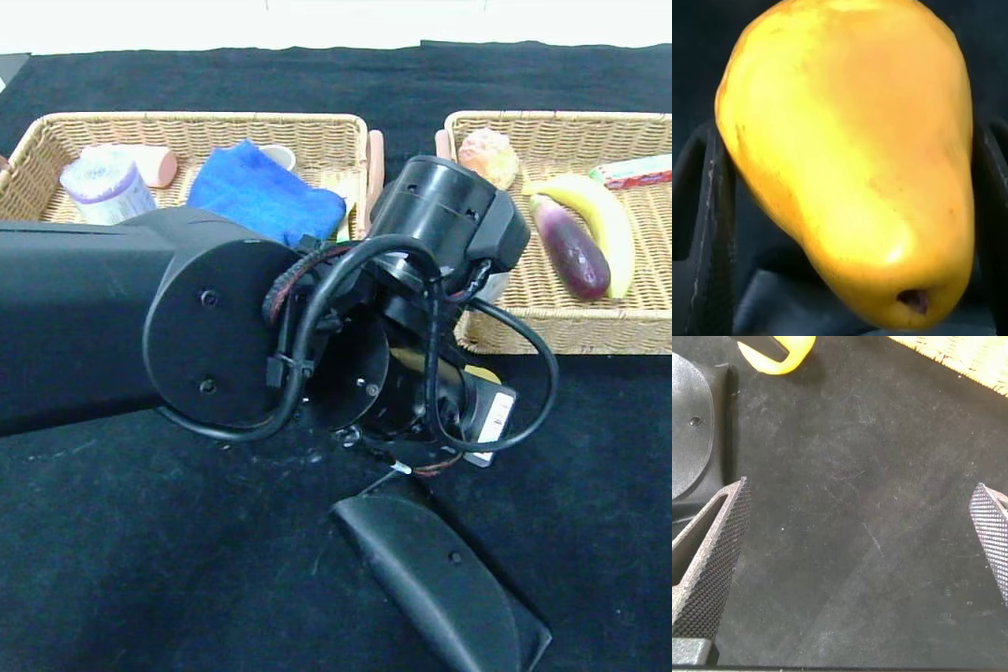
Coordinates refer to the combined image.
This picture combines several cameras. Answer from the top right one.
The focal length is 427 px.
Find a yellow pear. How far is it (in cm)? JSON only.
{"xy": [851, 148], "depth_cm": 8.4}
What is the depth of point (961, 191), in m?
0.086
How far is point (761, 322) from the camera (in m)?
0.156
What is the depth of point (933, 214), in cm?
8.0
